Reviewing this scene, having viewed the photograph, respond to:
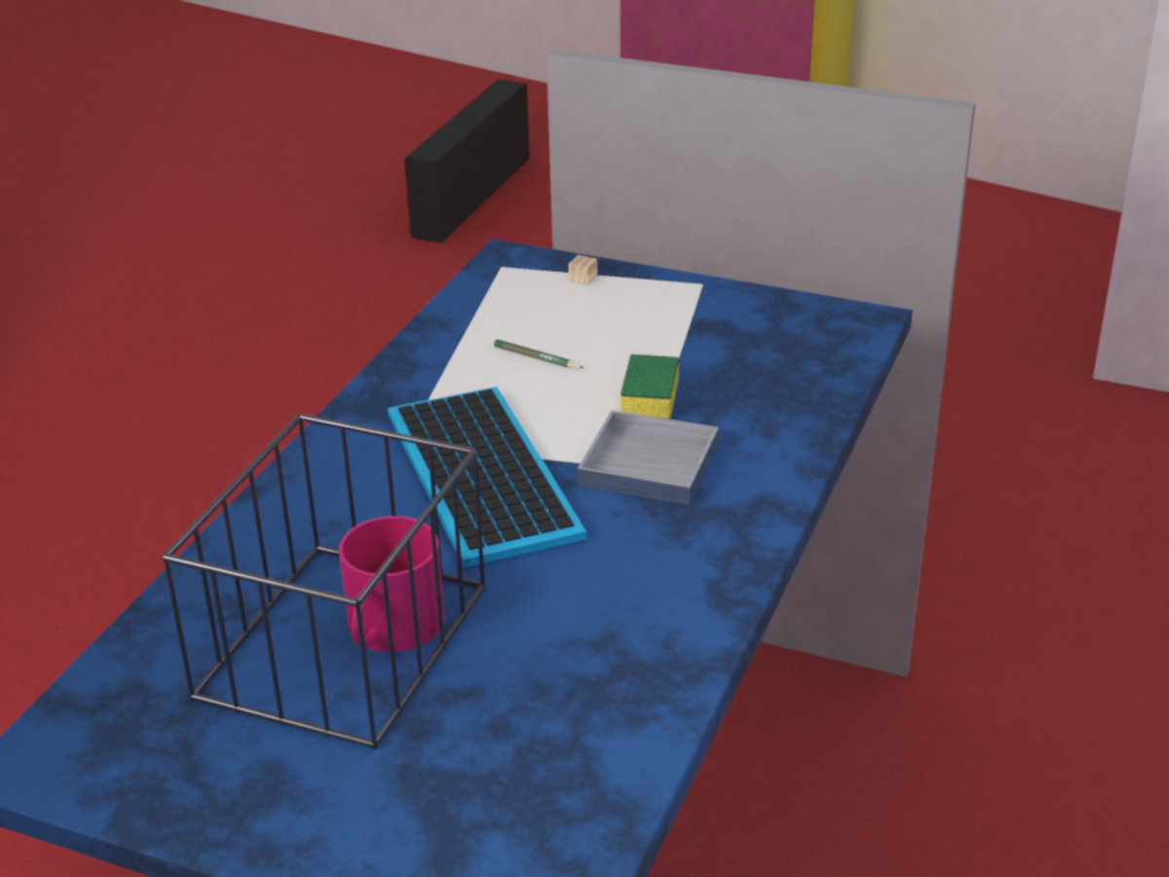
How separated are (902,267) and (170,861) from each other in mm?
1375

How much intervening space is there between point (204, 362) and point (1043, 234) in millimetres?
2002

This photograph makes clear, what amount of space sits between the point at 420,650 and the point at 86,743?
11.88 inches

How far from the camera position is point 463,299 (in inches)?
83.71

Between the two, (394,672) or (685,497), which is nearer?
(394,672)

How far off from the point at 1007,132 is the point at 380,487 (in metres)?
2.836

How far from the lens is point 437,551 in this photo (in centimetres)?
154.2

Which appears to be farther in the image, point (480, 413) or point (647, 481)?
point (480, 413)

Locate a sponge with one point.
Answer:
(650,385)

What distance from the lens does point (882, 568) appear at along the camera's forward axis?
2.604 m

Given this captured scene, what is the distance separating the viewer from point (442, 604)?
1580mm

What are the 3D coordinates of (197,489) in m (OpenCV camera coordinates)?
(-0.740, 0.098, 3.179)

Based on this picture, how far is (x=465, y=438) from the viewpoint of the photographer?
1.824m

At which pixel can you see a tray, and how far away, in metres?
(648,457), 1.812 metres

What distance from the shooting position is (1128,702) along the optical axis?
2641 millimetres

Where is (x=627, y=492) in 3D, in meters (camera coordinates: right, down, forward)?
(0.046, 0.057, 1.759)

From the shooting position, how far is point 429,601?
60.83 inches

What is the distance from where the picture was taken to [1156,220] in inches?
126.98

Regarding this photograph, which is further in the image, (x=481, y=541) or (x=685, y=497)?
(x=685, y=497)
